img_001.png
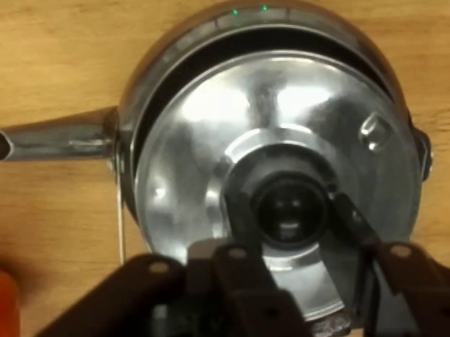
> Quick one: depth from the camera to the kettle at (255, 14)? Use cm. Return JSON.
{"answer_cm": 17.3}
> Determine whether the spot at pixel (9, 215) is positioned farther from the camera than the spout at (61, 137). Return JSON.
{"answer": true}
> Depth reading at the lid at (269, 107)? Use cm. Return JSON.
{"answer_cm": 16.8}
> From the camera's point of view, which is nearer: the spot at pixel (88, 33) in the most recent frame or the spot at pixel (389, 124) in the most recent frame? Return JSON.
{"answer": "spot at pixel (389, 124) in the most recent frame"}
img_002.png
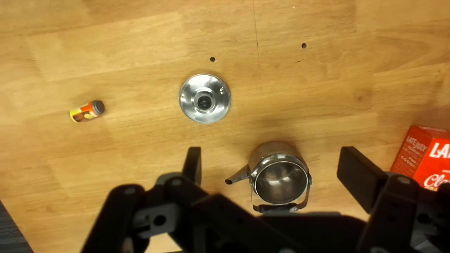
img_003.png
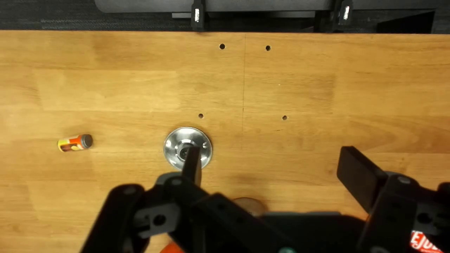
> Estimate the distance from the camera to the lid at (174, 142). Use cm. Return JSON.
{"answer_cm": 49.7}
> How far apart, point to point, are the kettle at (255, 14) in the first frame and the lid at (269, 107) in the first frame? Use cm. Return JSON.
{"answer_cm": 3.1}
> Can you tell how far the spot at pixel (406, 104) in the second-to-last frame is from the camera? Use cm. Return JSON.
{"answer_cm": 49.0}
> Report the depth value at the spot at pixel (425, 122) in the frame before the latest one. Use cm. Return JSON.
{"answer_cm": 50.6}
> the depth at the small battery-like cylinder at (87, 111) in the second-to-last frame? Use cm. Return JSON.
{"answer_cm": 46.4}
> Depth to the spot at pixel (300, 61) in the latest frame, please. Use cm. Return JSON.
{"answer_cm": 45.7}
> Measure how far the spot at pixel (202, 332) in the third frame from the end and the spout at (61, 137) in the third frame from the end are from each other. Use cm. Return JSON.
{"answer_cm": 10.0}
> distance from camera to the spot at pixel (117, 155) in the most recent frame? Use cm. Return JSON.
{"answer_cm": 52.4}
